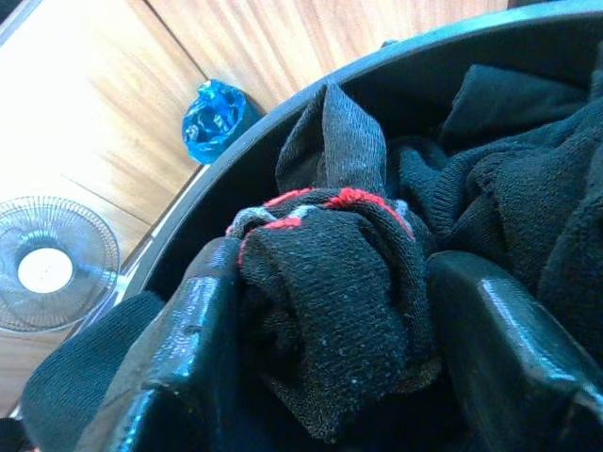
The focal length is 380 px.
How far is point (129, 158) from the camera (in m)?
1.085
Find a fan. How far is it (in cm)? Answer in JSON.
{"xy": [52, 265], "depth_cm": 84.2}
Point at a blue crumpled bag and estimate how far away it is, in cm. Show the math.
Position in the image: (214, 110)
Edges: (184, 144), (241, 91)
Apparent size = √((241 - 184)² + (144 - 91)²) = 78 px
Real size ≈ 22.1 cm
Depth = focal length × real size / apparent size = 380 × 22.1 / 78 = 107.7 cm
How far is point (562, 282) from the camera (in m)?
0.072
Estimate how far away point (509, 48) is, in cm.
15.1
